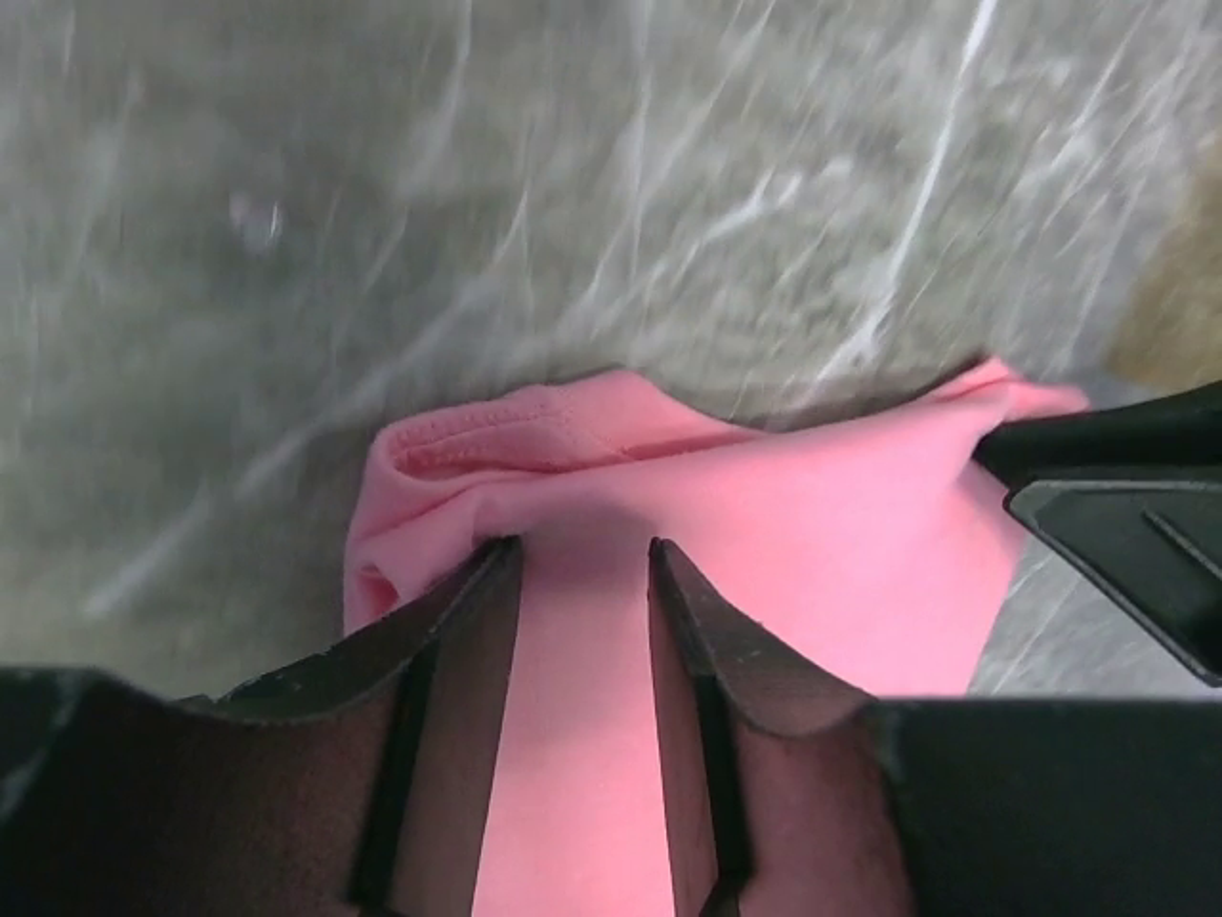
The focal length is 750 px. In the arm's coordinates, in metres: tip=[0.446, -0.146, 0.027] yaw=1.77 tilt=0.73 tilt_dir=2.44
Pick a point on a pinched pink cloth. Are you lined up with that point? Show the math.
Pinched pink cloth: at (860, 535)
Going straight down, the gripper lands at: (578, 552)
Gap right in the picture ≈ 0.092 m
Gap up in the picture ≈ -0.027 m, ignoring height (the point only appears above the landing spot because of the viewpoint)
Picture right, in the arm's axes = (cos(yaw), sin(yaw)) = (cos(1.77), sin(1.77)) = (-0.198, 0.980)
Picture up, in the arm's axes = (-sin(yaw), cos(yaw)) = (-0.980, -0.198)
Move = gap right * picture right + gap up * picture up = 0.092 * (-0.198, 0.980) + (-0.027) * (-0.980, -0.198) = (0.008, 0.096) m
New position = tip + move = (0.446, -0.146) + (0.008, 0.096) = (0.454, -0.050) m
Length of the move = sqrt(0.008^2 + 0.096^2) = 0.096 m
Lined up (within 0.02 m)? 0.096 >= 0.02, so no
